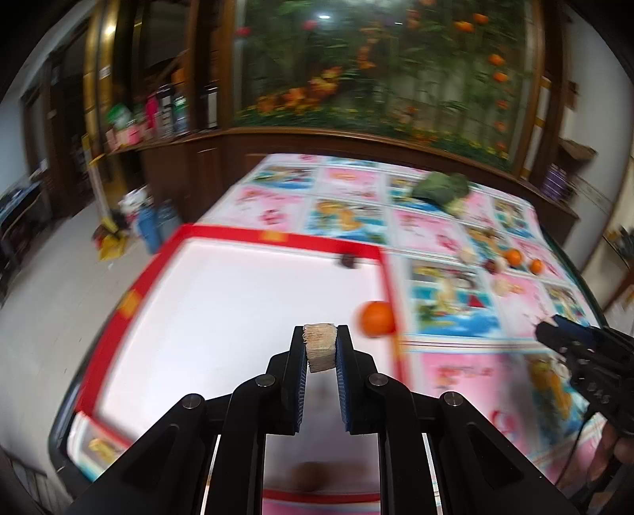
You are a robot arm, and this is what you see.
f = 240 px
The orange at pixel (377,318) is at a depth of 21.4 cm.
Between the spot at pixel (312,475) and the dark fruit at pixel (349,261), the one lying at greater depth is the dark fruit at pixel (349,261).
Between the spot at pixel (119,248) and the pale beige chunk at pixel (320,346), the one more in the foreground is the pale beige chunk at pixel (320,346).
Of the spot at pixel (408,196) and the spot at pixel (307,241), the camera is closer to the spot at pixel (307,241).
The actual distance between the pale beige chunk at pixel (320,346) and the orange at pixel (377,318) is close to 11.1 cm.
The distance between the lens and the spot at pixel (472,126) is 104.0 cm.
